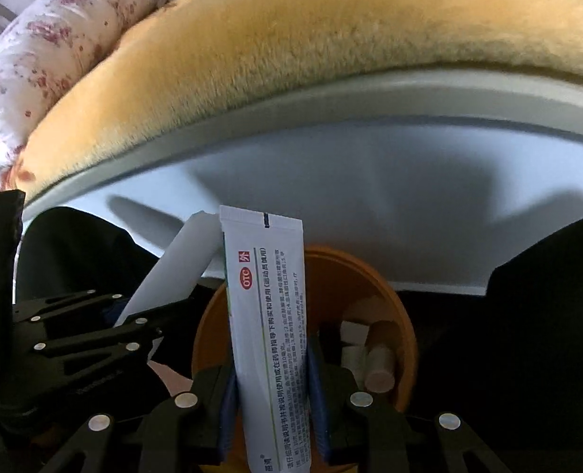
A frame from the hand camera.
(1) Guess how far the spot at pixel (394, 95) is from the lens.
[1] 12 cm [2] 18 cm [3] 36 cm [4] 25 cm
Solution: [1]
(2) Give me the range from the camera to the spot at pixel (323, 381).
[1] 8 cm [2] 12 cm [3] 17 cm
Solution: [1]
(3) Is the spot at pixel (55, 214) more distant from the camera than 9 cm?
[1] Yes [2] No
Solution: [1]
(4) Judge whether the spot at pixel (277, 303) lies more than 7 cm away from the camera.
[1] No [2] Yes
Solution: [2]
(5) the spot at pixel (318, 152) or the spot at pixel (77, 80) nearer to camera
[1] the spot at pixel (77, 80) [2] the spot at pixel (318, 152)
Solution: [2]
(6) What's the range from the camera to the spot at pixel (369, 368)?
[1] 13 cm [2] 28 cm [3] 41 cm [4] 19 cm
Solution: [3]
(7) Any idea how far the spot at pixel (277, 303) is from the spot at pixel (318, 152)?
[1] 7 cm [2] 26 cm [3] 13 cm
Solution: [3]
